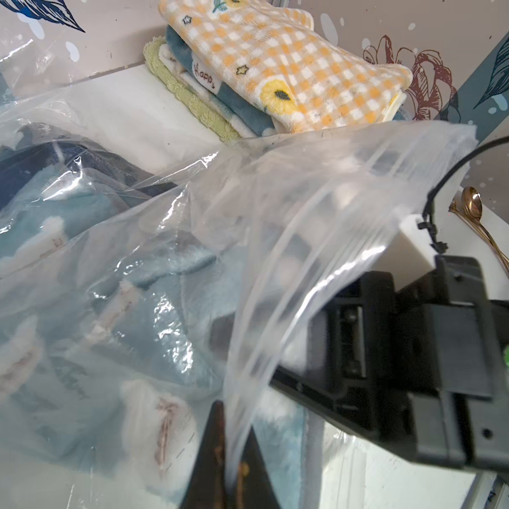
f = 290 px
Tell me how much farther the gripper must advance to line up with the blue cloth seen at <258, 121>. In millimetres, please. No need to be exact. 342
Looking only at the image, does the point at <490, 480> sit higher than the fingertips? no
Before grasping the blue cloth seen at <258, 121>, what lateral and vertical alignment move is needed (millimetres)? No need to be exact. right 45 and up 59
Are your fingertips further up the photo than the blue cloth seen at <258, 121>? no
